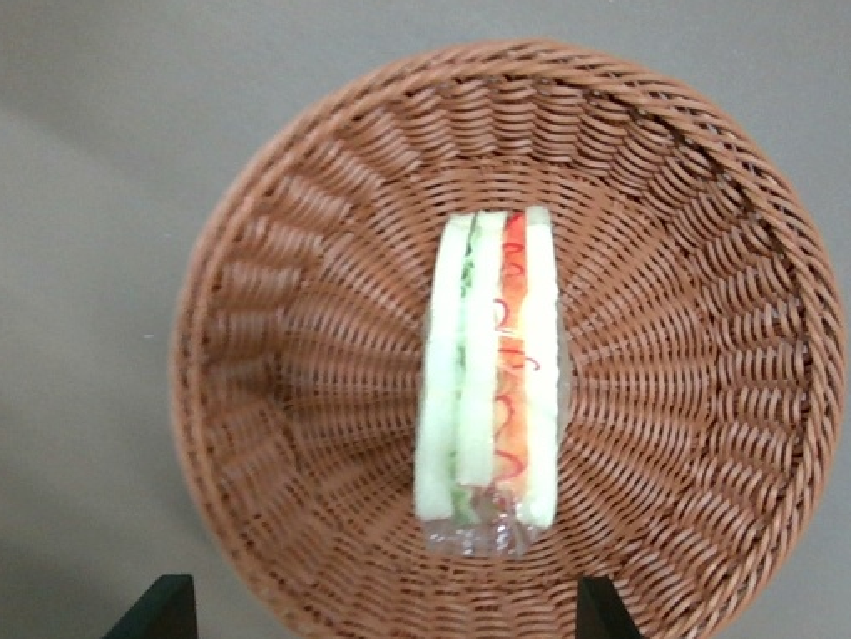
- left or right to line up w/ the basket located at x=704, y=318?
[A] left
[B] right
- B
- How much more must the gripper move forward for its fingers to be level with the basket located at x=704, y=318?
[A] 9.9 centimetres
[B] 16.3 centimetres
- B
